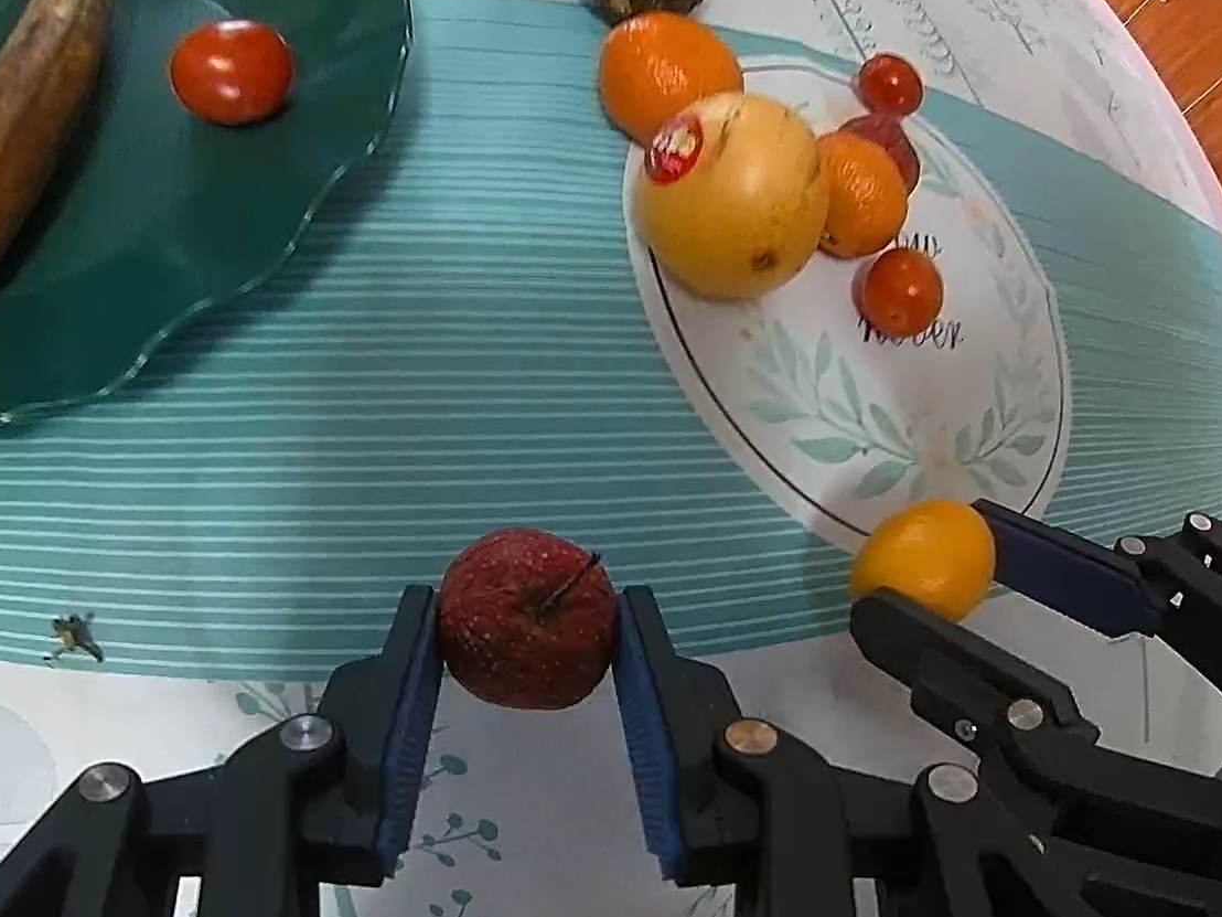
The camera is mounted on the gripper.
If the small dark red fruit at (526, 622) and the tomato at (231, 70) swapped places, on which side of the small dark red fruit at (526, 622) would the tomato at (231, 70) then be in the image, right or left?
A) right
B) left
A)
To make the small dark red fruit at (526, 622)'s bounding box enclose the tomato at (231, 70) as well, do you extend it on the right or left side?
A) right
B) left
B)
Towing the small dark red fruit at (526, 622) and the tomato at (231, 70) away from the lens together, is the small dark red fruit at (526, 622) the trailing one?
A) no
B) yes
B)
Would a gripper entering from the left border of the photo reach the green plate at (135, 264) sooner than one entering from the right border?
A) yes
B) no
A)
